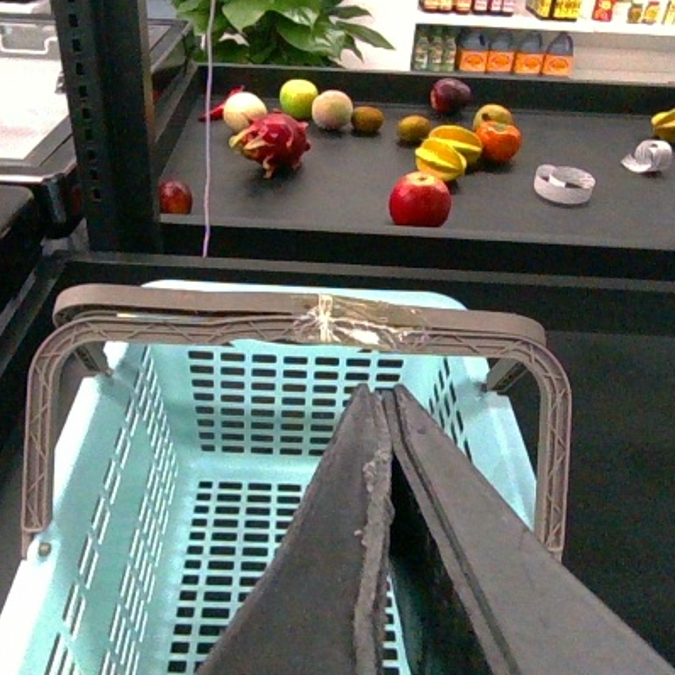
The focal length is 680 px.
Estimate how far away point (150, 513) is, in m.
0.54
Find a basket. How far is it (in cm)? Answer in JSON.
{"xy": [187, 453], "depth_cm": 64.2}
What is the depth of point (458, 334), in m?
0.35
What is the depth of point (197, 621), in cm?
52.5
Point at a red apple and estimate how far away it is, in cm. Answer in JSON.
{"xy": [419, 200], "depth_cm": 105.5}
